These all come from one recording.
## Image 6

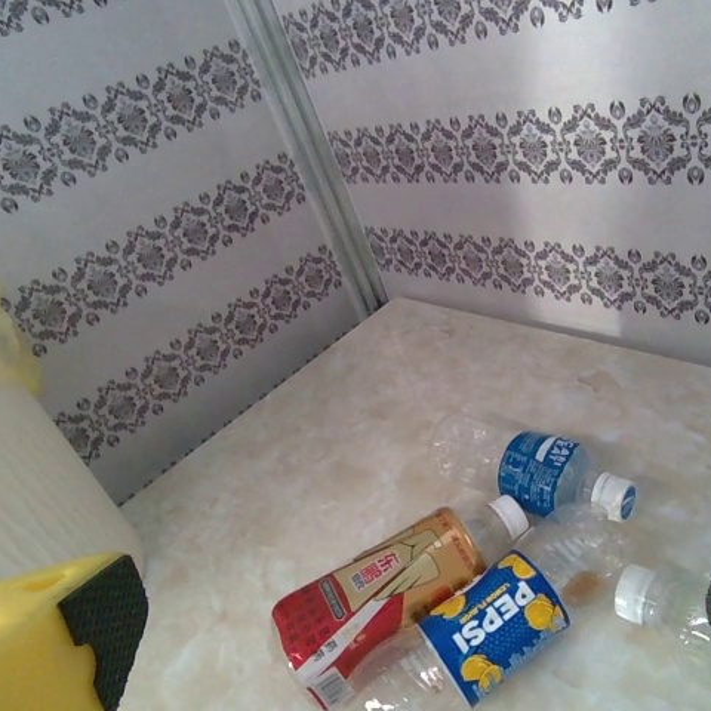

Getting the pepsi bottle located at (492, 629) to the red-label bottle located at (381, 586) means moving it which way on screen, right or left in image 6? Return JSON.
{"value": "left"}
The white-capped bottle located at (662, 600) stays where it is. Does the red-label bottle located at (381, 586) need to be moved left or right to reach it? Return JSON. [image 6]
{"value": "right"}
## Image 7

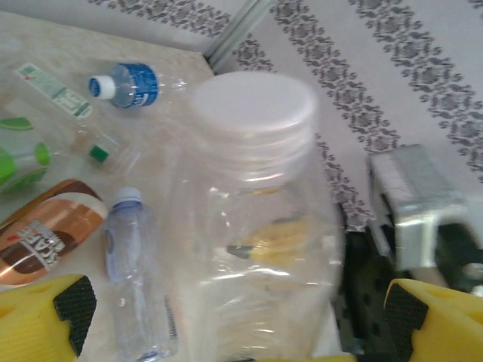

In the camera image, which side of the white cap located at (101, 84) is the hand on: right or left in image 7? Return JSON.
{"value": "right"}
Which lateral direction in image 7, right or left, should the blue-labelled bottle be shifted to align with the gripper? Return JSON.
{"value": "right"}
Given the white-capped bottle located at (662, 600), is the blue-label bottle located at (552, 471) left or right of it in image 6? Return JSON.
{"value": "left"}
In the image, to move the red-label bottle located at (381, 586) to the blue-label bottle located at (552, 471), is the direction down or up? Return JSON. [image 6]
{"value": "up"}
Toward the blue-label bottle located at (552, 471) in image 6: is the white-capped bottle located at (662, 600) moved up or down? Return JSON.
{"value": "up"}
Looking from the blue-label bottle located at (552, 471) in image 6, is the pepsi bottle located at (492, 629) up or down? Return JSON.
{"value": "down"}
